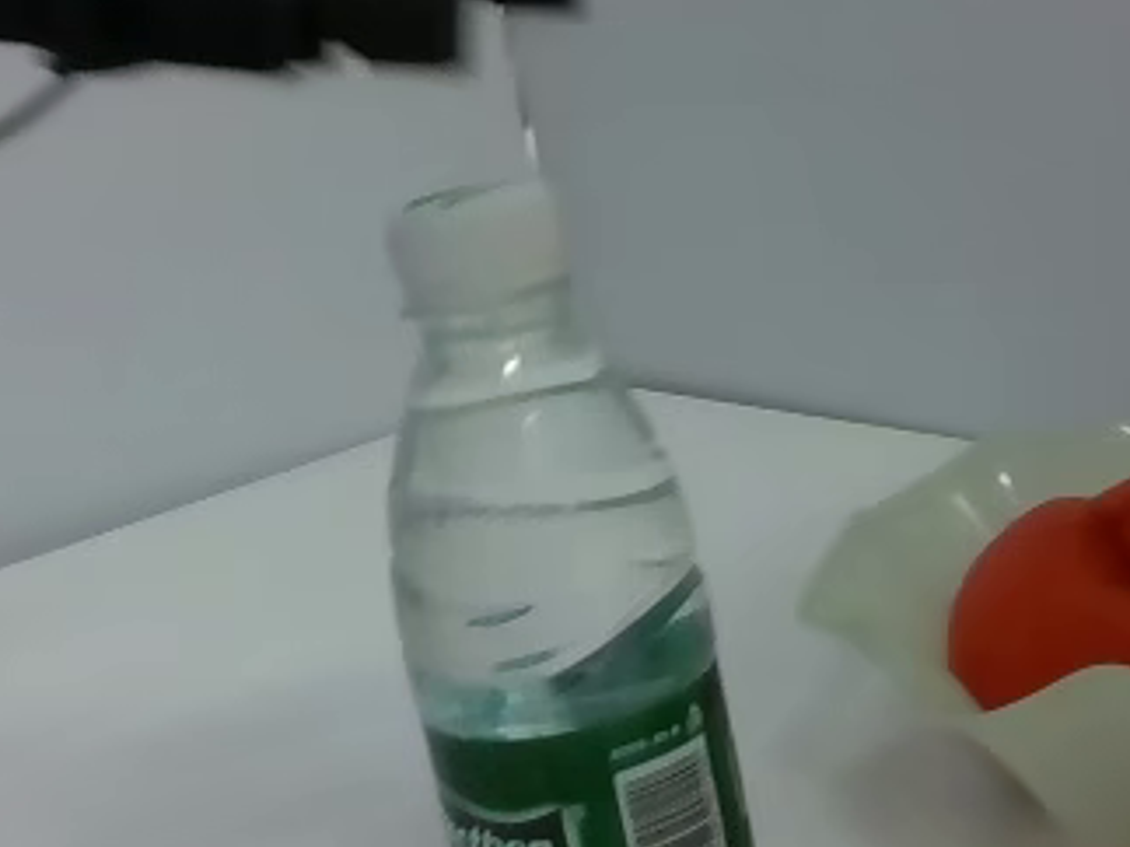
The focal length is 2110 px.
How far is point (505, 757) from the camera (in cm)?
39.0
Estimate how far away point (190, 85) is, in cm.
92.9
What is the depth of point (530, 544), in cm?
38.3
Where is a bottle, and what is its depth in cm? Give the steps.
Pixel: (558, 635)
Opposite edges: (410, 678), (709, 619)
Apparent size = √((709 − 410)² + (678 − 619)²) = 305 px
True size ≈ 5.8 cm
Distance = focal length × true size ÷ apparent size = 2110 × 5.8 ÷ 305 = 40.1 cm
